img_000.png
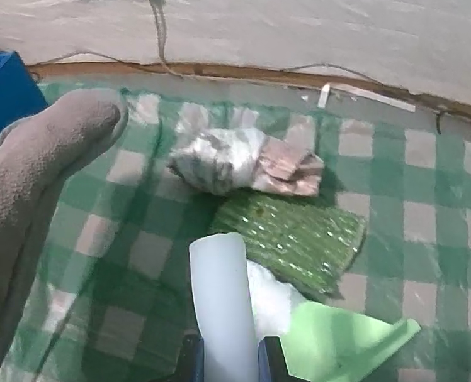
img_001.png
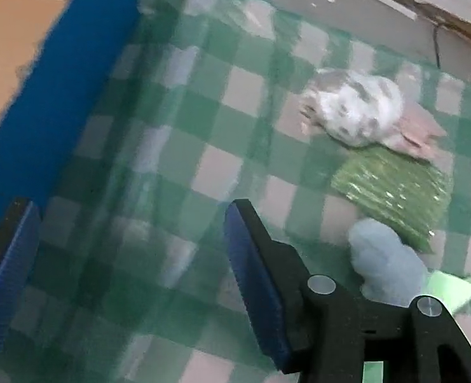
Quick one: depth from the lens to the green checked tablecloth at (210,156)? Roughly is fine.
About 11 inches.

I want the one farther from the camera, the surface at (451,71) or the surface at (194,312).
The surface at (451,71).

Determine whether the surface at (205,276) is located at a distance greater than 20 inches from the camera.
No.

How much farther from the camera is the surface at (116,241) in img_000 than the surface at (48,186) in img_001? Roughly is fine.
2 inches.

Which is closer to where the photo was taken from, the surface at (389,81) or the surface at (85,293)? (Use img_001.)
The surface at (85,293).

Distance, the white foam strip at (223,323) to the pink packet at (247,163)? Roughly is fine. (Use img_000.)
About 7 inches.

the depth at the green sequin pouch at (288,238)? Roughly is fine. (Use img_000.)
About 11 inches.

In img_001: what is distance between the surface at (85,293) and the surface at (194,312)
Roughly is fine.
About 3 inches.

